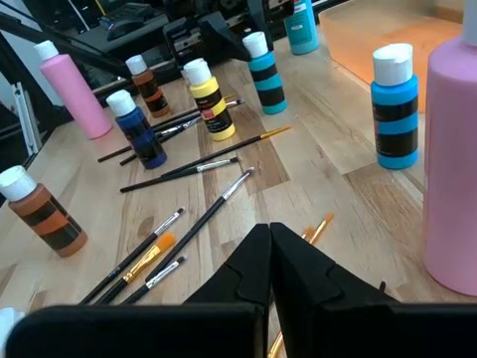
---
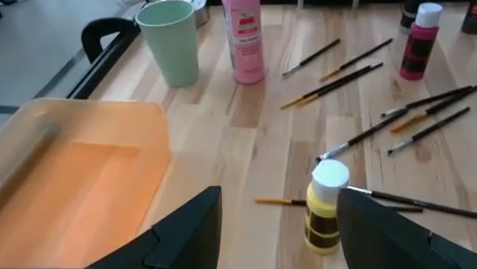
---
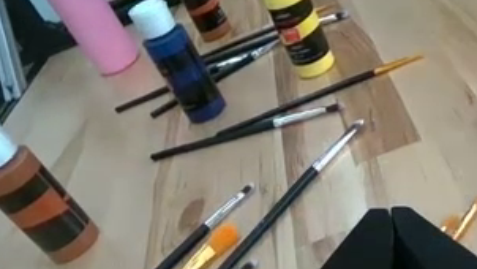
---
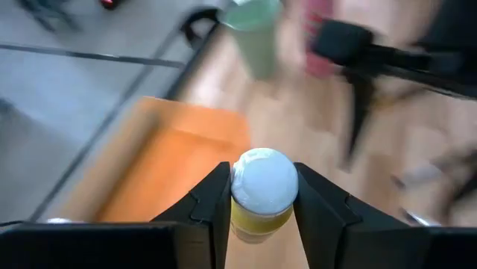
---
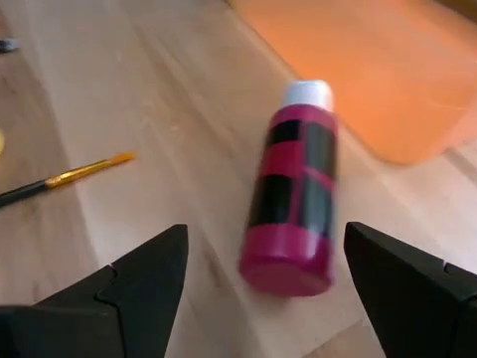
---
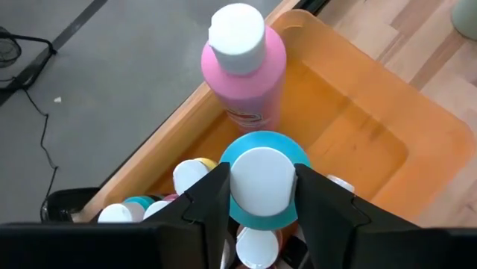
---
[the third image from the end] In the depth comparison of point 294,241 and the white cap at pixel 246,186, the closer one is the white cap at pixel 246,186.
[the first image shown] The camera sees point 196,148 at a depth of forty-three centimetres.
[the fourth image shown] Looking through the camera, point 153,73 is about one hundred ninety-seven centimetres away.
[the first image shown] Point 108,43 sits ninety-seven centimetres from the camera.
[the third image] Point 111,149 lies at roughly forty-seven centimetres from the camera.
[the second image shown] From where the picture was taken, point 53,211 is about thirty-eight centimetres away.
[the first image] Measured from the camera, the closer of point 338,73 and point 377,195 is point 377,195.
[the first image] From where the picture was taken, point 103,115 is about fifty-seven centimetres away.
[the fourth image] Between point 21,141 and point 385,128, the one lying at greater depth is point 21,141.
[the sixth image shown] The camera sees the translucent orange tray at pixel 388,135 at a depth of twenty-five centimetres.
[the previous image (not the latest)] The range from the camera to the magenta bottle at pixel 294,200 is eleven centimetres.
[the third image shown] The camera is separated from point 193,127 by forty-four centimetres.
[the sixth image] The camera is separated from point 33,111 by one hundred thirty-two centimetres.
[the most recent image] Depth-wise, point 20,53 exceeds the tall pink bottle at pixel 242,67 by one hundred fifteen centimetres.
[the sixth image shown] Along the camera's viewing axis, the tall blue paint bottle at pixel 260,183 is nine centimetres out.
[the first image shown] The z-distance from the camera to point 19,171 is twenty-nine centimetres.
